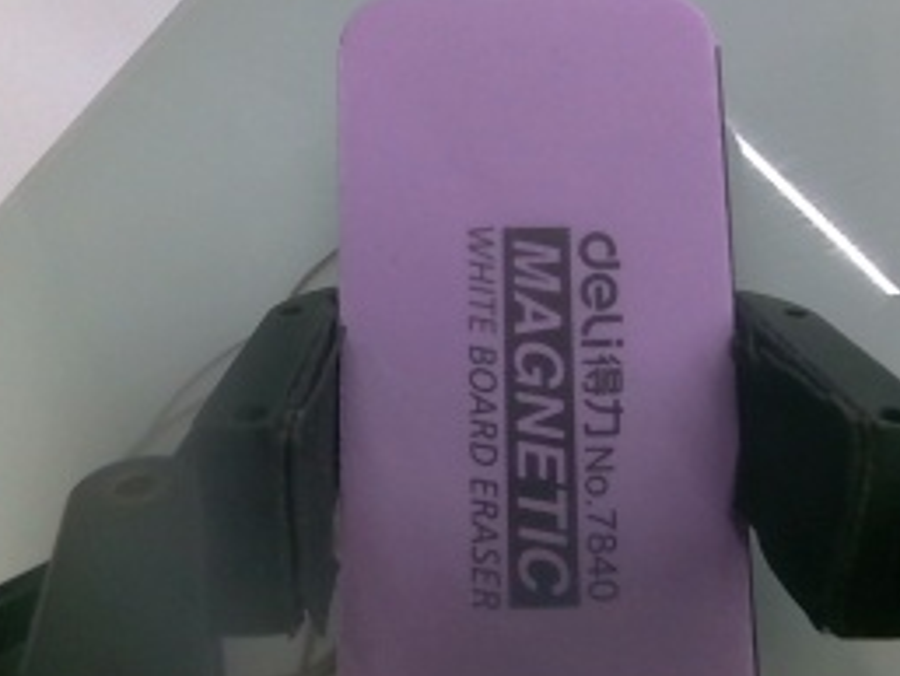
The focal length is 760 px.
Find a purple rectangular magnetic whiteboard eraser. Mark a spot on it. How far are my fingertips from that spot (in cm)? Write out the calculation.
Where the fingertips would meet: at (524, 344), depth ≈ 11.2 cm
Purple rectangular magnetic whiteboard eraser: at (544, 593), depth ≈ 7.9 cm
Forward = object depth - fingertip depth = 7.9 - 11.2 = -3.3 cm
Right of the fingertips ≈ -0.1 cm
Down from the fingertips ≈ 2.4 cm
Total distance = √(forward² + right² + down²) = √((-3.3)² + (-0.1)² + 2.4²) = 4.1 cm
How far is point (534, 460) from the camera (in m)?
0.08
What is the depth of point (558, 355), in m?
0.08
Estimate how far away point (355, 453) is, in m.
0.08
